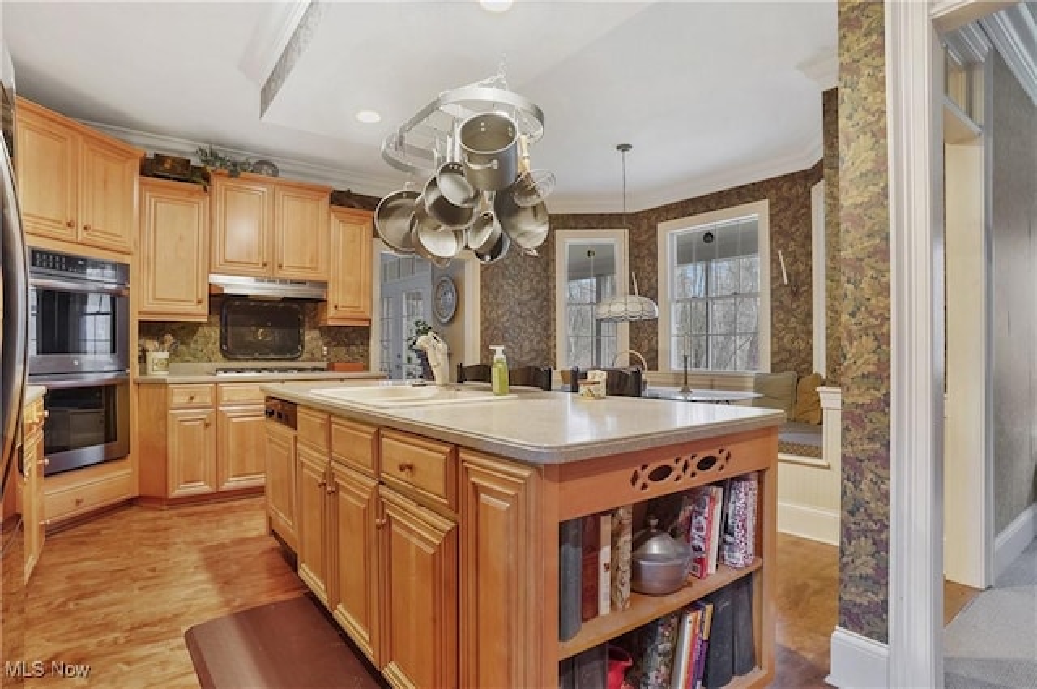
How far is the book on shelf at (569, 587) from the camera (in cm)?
125.7
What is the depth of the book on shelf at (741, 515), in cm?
162.0
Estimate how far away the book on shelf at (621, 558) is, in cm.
139.0
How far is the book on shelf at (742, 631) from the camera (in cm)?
163.7
